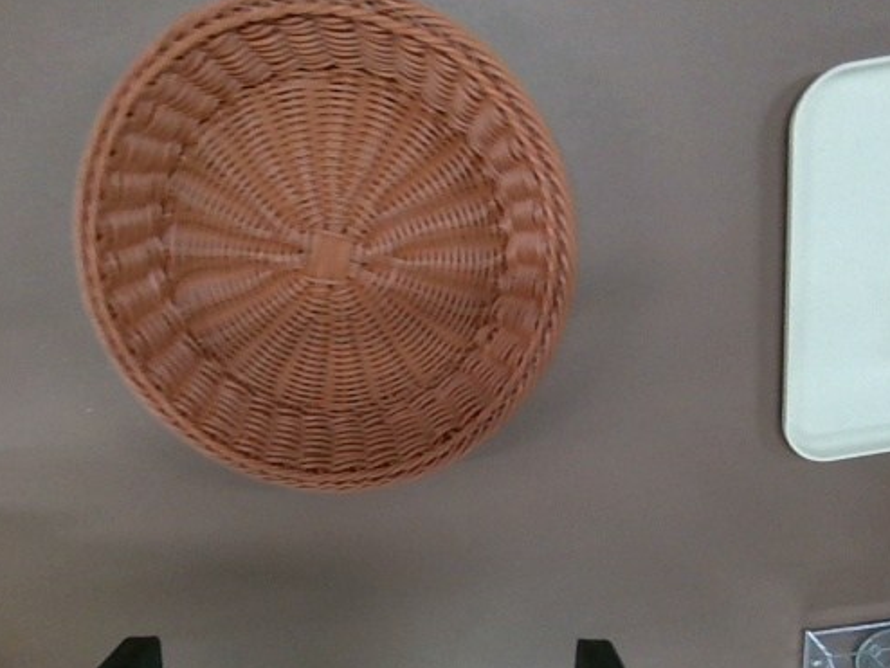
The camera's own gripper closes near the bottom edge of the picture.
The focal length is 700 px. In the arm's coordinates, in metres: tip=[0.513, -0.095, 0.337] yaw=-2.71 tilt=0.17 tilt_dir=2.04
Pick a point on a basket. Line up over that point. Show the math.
Basket: pixel (321, 252)
Going straight down, the gripper lands at: (401, 345)
Error right in the image ≈ -0.051 m
Error up in the image ≈ 0.062 m
Image right, in the arm's axes = (cos(yaw), sin(yaw)) = (cos(-2.71), sin(-2.71)) = (-0.908, -0.418)
Image up, in the arm's axes = (-sin(yaw), cos(yaw)) = (0.418, -0.908)
Move = error right × image right + error up × image up = -0.051 × (-0.908, -0.418) + 0.062 × (0.418, -0.908) = (0.072, -0.035) m
Target = tip + move = (0.513, -0.095) + (0.072, -0.035) = (0.585, -0.130) m
Distance to move = √(0.072² + (-0.035)²) = 0.080 m
Lined up already (within 0.02 m)? 0.080 ≥ 0.02, so no
